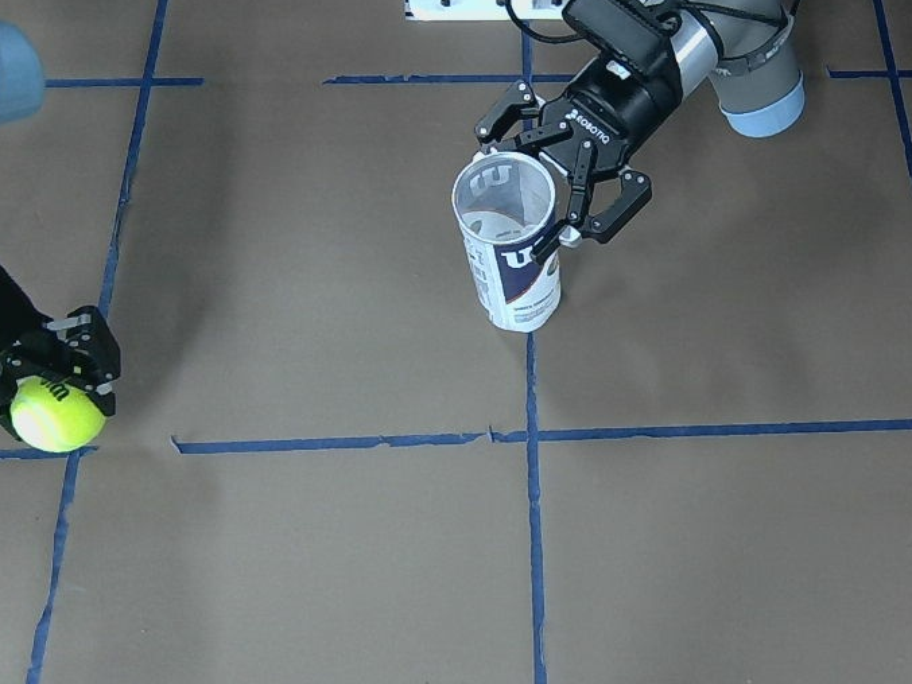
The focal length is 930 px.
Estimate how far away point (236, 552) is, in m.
0.78
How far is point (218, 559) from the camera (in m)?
0.78
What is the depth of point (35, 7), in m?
1.01
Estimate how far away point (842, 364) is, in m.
0.88
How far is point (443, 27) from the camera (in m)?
1.02
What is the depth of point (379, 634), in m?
0.76
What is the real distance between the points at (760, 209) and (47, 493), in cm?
70.3
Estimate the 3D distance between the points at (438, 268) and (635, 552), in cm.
32.8
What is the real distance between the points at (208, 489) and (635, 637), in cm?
38.8
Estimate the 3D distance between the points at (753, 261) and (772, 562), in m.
0.29
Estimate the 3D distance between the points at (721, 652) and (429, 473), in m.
0.29
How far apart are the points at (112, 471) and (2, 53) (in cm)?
35.1
